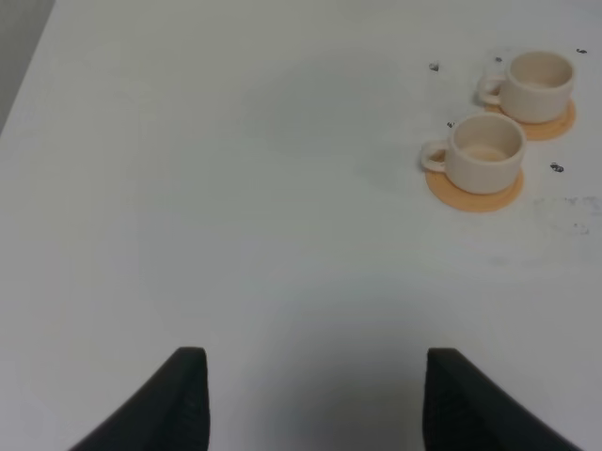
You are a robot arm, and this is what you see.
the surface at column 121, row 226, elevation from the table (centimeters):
0.0
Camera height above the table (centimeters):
32.8
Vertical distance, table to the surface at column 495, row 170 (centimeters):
3.5
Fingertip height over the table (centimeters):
21.0
